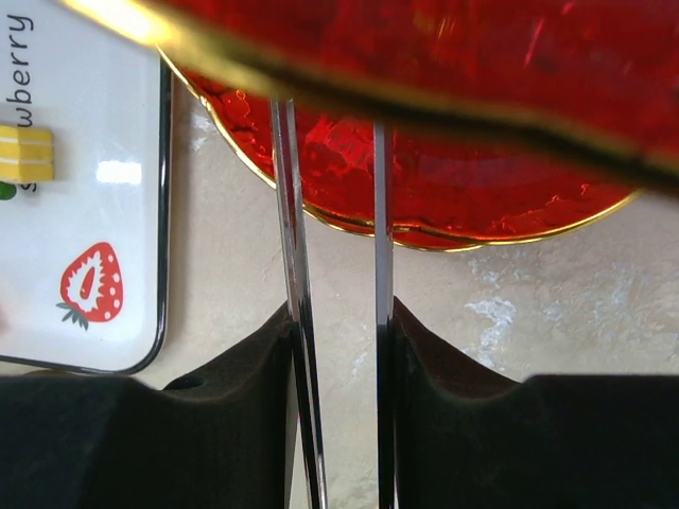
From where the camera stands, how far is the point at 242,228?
0.278 m

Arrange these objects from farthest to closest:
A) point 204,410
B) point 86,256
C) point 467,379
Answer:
point 86,256
point 467,379
point 204,410

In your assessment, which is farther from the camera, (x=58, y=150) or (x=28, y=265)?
(x=28, y=265)

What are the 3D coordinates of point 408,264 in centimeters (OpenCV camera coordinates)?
(4.1, 0.3, 27.5)

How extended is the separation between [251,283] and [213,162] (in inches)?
3.29

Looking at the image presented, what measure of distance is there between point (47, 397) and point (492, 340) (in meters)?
0.282

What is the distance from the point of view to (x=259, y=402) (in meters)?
0.068

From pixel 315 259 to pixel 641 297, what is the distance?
0.215 metres

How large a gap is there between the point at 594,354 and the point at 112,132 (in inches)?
13.81

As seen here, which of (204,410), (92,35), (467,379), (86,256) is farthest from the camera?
(86,256)

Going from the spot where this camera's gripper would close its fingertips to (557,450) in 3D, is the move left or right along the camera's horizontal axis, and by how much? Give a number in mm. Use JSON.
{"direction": "right", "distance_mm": 17}

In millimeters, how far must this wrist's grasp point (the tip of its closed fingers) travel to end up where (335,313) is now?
139

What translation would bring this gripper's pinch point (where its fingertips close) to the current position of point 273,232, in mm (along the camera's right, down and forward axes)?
(-47, -34, 127)

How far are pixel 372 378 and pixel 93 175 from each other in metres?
0.234

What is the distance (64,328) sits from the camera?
11.81 inches

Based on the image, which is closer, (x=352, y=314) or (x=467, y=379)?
(x=467, y=379)

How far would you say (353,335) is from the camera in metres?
0.290

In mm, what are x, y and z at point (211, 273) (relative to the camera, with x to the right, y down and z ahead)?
(-93, 9, 286)

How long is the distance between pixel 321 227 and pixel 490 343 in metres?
0.139

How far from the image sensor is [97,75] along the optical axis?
258mm

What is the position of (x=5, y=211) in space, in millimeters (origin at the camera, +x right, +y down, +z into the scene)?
(-235, -33, 283)

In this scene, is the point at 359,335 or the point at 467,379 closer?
the point at 467,379

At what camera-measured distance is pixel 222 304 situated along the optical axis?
29.1 centimetres

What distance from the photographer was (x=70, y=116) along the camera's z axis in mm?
265

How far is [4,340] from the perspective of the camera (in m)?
0.298

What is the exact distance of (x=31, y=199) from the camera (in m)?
0.280

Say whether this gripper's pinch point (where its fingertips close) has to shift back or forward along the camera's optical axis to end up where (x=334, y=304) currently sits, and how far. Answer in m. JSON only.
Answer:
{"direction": "forward", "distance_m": 0.136}
